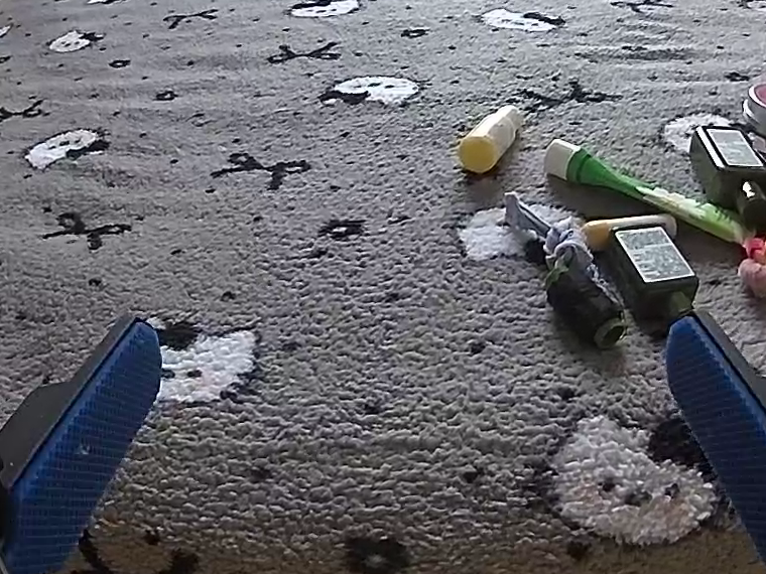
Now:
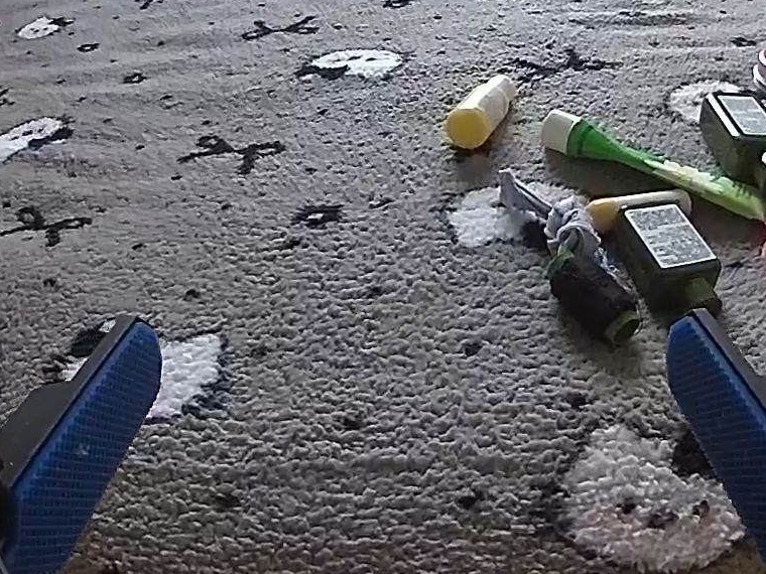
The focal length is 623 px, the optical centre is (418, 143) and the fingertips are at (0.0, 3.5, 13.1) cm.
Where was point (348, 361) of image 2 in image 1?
[368, 356]
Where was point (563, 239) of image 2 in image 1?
[560, 255]
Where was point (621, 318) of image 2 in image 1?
[607, 325]
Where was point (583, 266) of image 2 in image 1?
[576, 279]
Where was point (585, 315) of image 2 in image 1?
[576, 321]
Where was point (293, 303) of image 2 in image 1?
[320, 305]
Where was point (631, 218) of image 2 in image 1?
[620, 238]
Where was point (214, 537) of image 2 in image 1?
[248, 505]
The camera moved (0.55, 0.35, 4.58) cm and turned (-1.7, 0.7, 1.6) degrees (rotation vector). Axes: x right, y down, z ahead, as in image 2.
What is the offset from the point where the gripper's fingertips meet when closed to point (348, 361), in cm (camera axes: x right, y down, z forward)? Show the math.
Match in image 1: (368, 356)
Lens distortion: small
Corrected for the turn = (368, 356) rotated by (1.7, -0.7, -1.6) degrees = (367, 337)
Shift in y = 337 − 361 = -24 px
Pixels from centre = 337 − 143 = 194 px
Depth = (focal length × move down − pixels from centre × move ahead) / shift = (623 × 0.35 − 194 × 4.58) / (-24) = (218.05 − 888.52) / (-24) = -670.47 / (-24) = 27.9 cm
Right of the camera ≈ -3.3 cm
Down from the camera ≈ 10.3 cm
Offset = (right, down, depth) − fingertips = (-3.3, 10.3, 27.9) − (0.0, 3.5, 13.1) = (-3.3, 6.8, 14.8) cm
Between the fingers? no
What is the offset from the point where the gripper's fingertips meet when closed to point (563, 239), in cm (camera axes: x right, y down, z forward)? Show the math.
Match in image 1: (560, 255)
Lens distortion: small
Corrected for the turn = (560, 255) rotated by (1.7, -0.7, -1.6) degrees = (554, 232)
Shift in x = 554 − 563 = -9 px, too small to triangulate
Estimated depth ≈ 32.6 cm
Right of the camera ≈ 7.8 cm
Down from the camera ≈ 5.1 cm
Offset = (right, down, depth) − fingertips = (7.8, 5.1, 32.6) − (0.0, 3.5, 13.1) = (7.8, 1.6, 19.5) cm
Between the fingers? no
